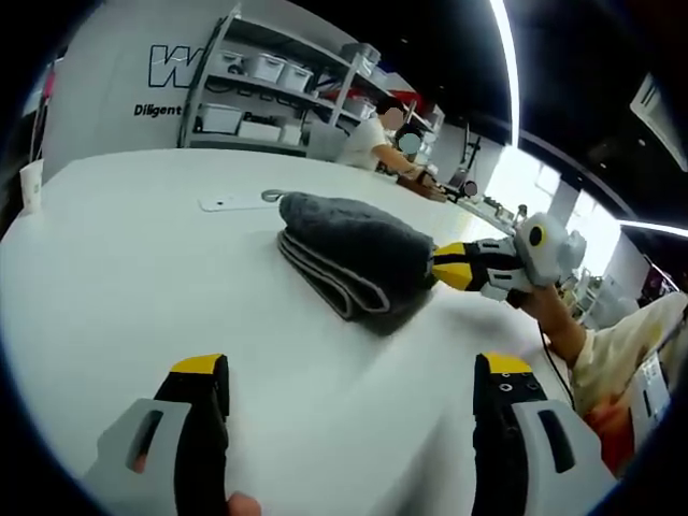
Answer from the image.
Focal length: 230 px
(1) Depth check: which is nearer the camera, the point at x=198, y=169 or the point at x=427, y=338?
Solution: point at x=427, y=338
(2) The point at x=505, y=382 is how far from the camera? (in inches) No need to be exact.
Solution: 3
(3) Tell me the distance between the camera and the point at x=440, y=118. (in inches) No need to be exact.
Solution: 175
(4) what depth is the point at x=447, y=142 at
(in inches) No need to be exact.
Solution: 204
(5) Which would the camera see as farther away: the point at x=246, y=296 or the point at x=297, y=428?
Solution: point at x=246, y=296
